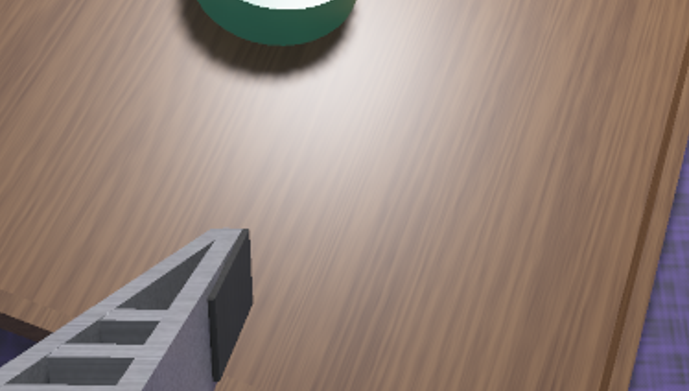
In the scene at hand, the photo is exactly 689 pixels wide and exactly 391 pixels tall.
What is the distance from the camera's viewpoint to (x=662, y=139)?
1.127ft

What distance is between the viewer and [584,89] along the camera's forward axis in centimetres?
34.8

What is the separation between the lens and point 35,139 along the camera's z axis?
1.044ft

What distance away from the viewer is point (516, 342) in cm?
30.9

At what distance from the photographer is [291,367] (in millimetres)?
298

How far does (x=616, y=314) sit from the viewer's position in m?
0.32

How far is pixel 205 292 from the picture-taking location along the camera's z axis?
137 mm

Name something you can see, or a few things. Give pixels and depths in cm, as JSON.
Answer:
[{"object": "tray", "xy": [365, 148], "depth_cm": 32.9}]

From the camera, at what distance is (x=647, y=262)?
312 mm
